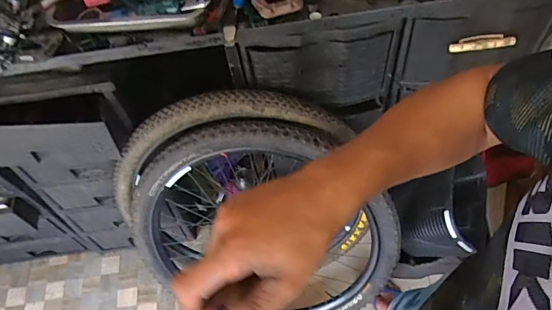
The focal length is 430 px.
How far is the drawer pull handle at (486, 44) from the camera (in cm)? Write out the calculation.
Endpoints: (448, 47), (516, 39)
Real size ≈ 15.1 cm
Apparent size = √((516 − 448)² + (47 − 39)²) = 68 px
Distance = focal length × real size / apparent size = 430 × 15.1 / 68 = 95.5 cm
